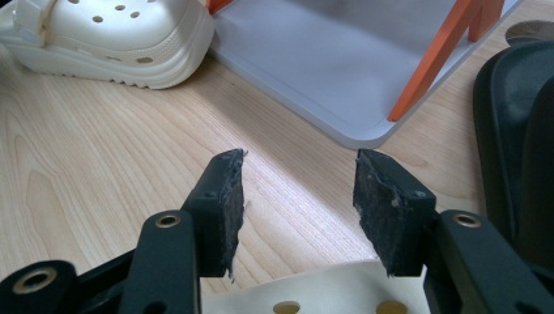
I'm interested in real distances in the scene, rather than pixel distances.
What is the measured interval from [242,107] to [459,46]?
186 mm

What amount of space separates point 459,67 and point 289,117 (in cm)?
14.6

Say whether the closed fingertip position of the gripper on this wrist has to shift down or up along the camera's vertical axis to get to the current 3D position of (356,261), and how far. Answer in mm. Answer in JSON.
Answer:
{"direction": "down", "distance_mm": 54}

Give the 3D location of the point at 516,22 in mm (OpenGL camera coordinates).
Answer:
(212, 118, -249)

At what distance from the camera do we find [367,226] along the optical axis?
3.64 inches

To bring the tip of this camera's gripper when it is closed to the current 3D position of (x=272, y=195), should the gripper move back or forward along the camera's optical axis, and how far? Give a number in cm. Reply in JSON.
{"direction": "forward", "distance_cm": 8.6}

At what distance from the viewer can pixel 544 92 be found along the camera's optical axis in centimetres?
14.9

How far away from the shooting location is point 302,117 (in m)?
0.229

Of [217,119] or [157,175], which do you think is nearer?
[157,175]

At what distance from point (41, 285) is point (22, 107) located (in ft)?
1.121

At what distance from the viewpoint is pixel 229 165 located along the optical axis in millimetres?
88

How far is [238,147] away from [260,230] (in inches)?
2.80

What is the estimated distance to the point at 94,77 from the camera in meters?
0.297

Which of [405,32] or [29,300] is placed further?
[405,32]

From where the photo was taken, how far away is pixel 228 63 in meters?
0.274

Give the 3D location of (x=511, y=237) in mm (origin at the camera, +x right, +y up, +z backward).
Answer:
(116, -40, -139)

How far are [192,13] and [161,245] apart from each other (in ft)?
0.785

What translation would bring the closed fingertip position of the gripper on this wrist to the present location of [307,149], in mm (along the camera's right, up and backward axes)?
(15, 12, -101)

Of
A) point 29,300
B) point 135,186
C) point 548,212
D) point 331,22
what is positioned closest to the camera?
point 29,300

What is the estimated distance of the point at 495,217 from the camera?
0.503 feet

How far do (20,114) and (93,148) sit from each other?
0.386 feet

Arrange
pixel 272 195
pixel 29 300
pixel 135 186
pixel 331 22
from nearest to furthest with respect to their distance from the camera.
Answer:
pixel 29 300
pixel 272 195
pixel 135 186
pixel 331 22

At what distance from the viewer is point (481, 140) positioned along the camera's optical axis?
18.4cm

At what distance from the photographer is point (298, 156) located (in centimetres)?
21.1

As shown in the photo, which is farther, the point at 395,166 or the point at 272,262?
the point at 272,262

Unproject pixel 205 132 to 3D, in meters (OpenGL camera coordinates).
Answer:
(-0.059, 0.020, -0.238)

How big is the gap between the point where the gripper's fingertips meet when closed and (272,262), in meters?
0.085
